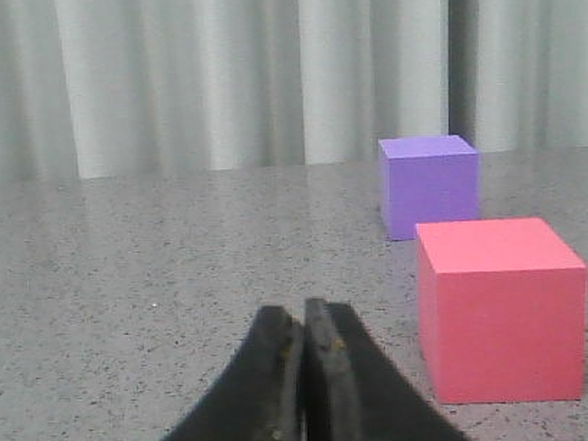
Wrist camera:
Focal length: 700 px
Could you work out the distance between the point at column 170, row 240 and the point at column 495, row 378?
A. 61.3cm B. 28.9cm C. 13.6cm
B.
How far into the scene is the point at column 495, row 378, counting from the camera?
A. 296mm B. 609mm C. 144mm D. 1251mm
A.
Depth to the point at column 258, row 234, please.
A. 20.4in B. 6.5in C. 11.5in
A.
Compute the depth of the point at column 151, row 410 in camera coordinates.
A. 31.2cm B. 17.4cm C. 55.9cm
A.
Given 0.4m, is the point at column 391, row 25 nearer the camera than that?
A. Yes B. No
B.
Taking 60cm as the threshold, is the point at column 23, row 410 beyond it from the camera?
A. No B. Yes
A.
